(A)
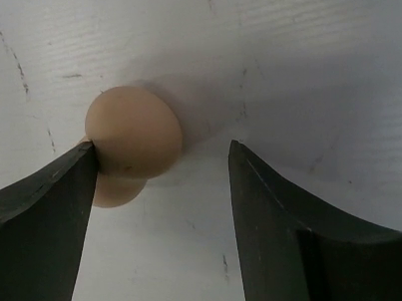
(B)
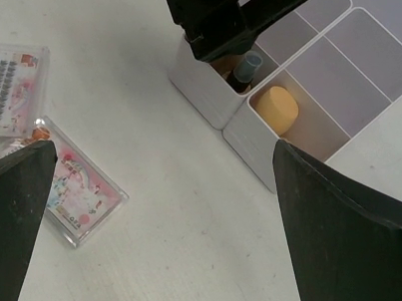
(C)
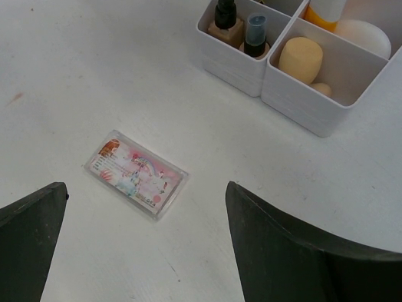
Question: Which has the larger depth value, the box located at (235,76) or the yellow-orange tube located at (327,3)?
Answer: box

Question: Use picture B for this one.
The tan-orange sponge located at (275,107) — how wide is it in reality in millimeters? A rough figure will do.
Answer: 40

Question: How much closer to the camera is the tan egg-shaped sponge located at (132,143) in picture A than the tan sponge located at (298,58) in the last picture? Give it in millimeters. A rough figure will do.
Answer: 146

